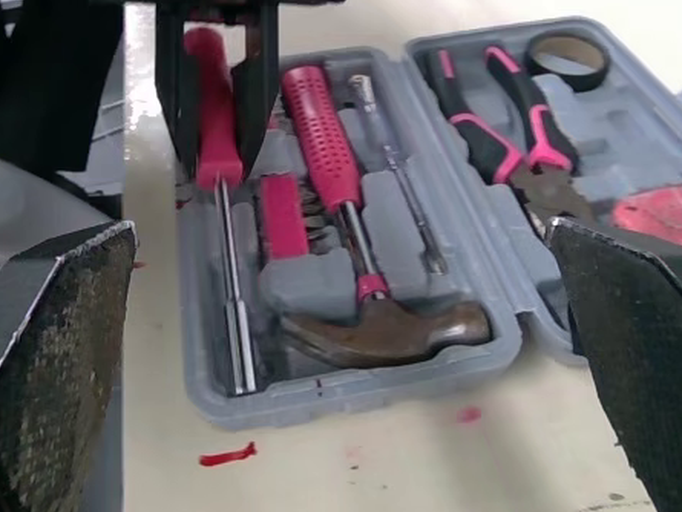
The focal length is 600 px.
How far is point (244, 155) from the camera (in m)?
0.256
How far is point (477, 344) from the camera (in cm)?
21.9
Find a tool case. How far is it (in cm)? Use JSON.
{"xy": [641, 137], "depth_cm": 28.1}
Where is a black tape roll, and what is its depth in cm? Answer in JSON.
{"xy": [569, 55], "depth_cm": 32.7}
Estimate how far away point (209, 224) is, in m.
0.265
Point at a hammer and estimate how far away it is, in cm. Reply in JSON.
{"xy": [393, 336], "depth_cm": 21.7}
